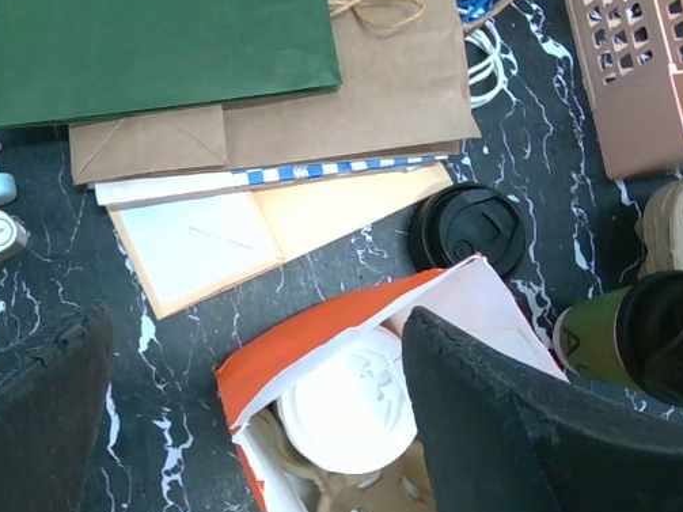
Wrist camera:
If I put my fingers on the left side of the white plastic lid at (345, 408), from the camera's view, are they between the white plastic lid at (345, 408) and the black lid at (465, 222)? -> No.
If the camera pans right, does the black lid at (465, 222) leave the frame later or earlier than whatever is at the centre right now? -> Later.
